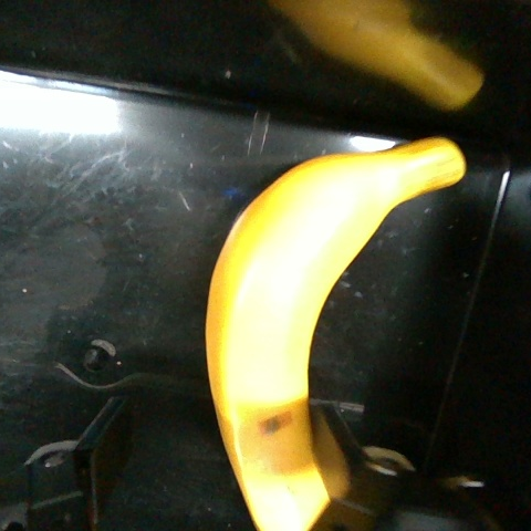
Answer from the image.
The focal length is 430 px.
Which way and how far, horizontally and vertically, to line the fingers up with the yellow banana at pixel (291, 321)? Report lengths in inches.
Right 0.9 inches and up 1.9 inches.
